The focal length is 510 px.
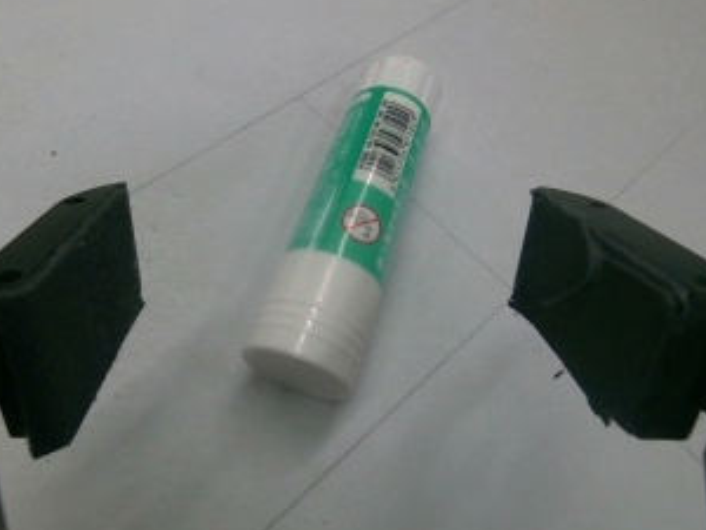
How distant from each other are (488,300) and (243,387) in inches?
2.75

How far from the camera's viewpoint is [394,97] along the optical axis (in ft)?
0.46

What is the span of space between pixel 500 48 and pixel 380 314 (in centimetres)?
11.7

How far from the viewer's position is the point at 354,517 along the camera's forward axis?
11.4 cm

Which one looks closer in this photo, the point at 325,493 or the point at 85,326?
the point at 85,326

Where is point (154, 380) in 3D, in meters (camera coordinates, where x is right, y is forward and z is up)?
(-0.049, 0.121, -0.028)

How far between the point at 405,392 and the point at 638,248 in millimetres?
66

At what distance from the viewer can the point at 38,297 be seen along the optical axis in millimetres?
66

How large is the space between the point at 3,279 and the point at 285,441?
7.4cm

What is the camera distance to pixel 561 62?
19.4 centimetres

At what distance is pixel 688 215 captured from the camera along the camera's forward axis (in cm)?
16.9

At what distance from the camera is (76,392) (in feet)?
0.25

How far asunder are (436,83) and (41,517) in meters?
0.15

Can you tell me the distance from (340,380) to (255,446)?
0.093 ft

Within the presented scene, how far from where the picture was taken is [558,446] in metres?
0.13

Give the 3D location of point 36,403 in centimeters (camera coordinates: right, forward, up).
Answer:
(-4.6, 6.9, -2.0)

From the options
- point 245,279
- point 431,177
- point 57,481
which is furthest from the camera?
point 431,177

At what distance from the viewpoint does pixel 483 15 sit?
0.20 metres

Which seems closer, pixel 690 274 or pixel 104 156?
pixel 690 274

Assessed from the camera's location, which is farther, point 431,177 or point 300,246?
point 431,177

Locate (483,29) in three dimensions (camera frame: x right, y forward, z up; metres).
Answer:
(0.048, 0.197, 0.088)

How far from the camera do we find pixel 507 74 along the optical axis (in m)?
0.19

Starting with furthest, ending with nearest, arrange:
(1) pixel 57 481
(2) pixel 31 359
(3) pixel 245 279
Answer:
(3) pixel 245 279
(1) pixel 57 481
(2) pixel 31 359
